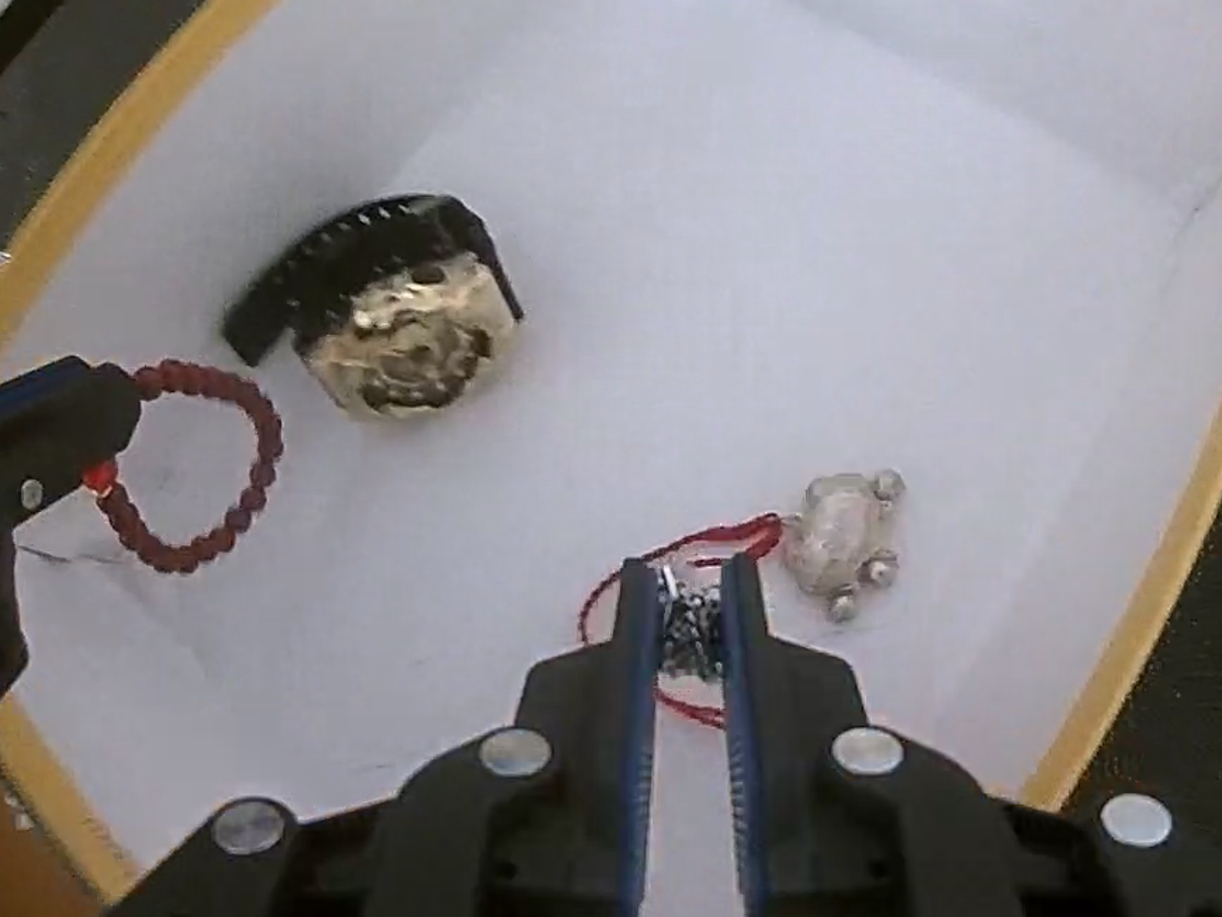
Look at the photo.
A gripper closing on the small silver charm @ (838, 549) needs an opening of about thirty millimetres.
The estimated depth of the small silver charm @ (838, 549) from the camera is two hundred twenty-two millimetres.
